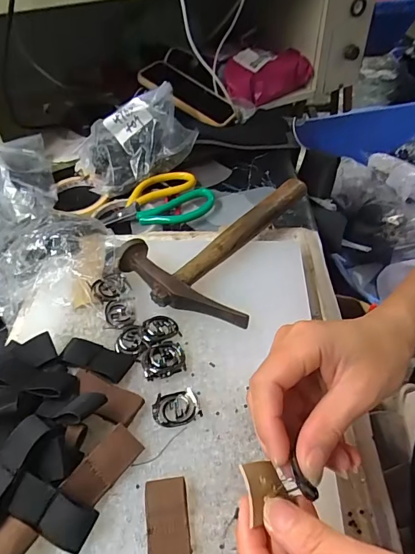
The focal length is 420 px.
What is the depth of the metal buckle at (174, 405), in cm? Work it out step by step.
Edges: (152, 414), (199, 403)
True size ≈ 3.6 cm
Size in pixels = √((199 - 152)² + (414 - 403)²) = 48 px
Distance from the camera = focal length · true size / size in pixels = 420 · 3.6 / 48 = 31.5 cm
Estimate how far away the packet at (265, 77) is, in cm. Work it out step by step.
Edges: (223, 77), (312, 77)
True size ≈ 16.0 cm
Size in pixels = 312 - 223 = 89 px
Distance from the camera = focal length · true size / size in pixels = 420 · 16.0 / 89 = 75.5 cm
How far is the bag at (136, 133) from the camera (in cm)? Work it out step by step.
Edges: (75, 168), (174, 110)
True size ≈ 16.4 cm
Size in pixels = √((174 - 75)² + (168 - 110)²) = 115 px
Distance from the camera = focal length · true size / size in pixels = 420 · 16.4 / 115 = 59.9 cm
